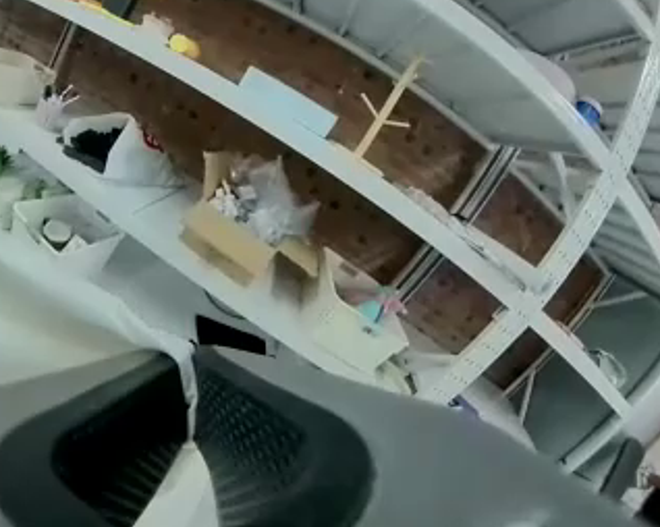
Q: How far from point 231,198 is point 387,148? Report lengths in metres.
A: Around 0.763 metres.
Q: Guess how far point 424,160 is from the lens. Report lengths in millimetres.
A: Depth: 1335 millimetres.
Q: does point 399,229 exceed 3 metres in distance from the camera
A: no
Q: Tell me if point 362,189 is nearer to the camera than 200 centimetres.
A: yes
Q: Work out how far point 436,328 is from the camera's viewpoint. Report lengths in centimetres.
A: Point 436,328 sits about 168.2 centimetres away.
